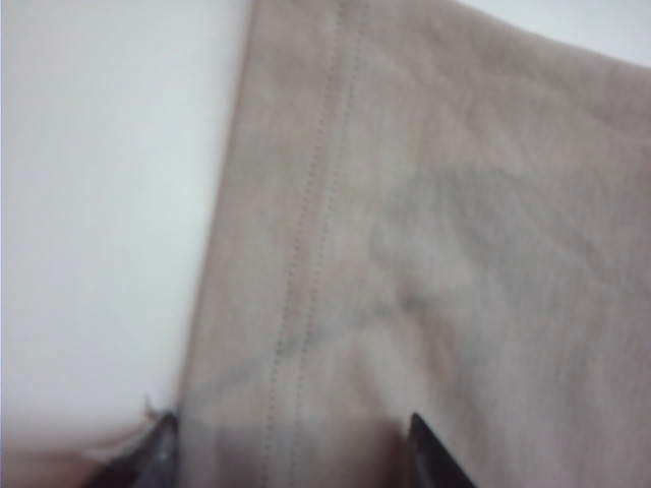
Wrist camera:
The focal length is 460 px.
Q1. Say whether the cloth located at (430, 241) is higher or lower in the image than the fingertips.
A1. Higher

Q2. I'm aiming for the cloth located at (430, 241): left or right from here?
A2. right

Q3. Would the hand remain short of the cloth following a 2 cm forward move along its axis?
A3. Yes

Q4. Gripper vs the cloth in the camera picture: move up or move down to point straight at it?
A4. up

